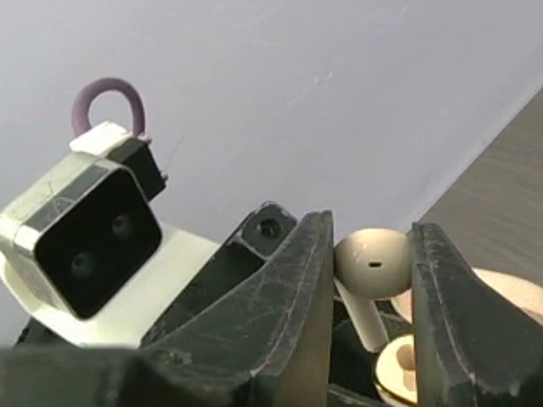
By my estimate, the surface at (x=288, y=325) is 91mm from the camera.
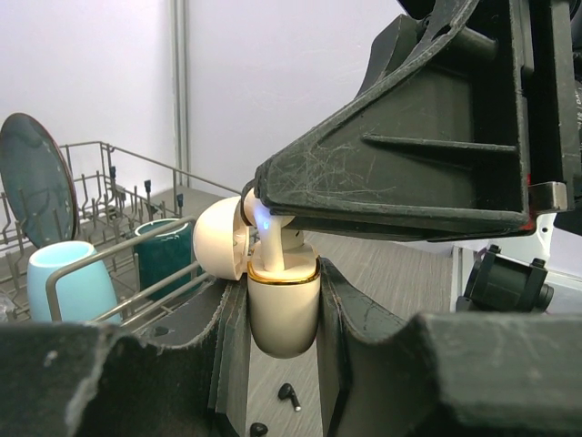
By my estimate, the surface at (x=135, y=227) is 698mm from the camera.
